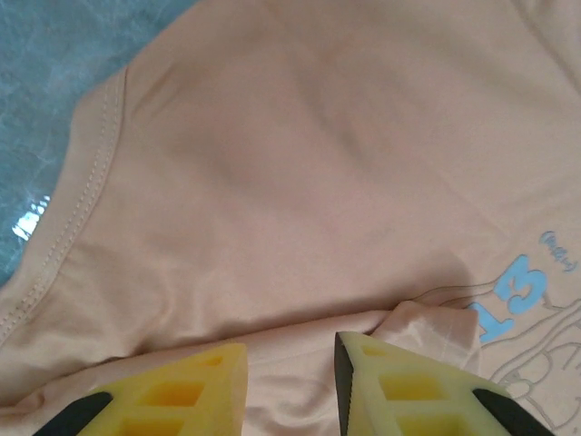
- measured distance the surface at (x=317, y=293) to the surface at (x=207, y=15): 4.4 inches
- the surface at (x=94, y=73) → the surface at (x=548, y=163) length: 7.0 inches
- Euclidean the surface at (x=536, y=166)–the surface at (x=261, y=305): 5.1 inches
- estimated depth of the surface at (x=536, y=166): 5.9 inches
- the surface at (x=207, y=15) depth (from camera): 4.5 inches
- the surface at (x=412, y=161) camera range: 5.5 inches
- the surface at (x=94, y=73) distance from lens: 4.5 inches
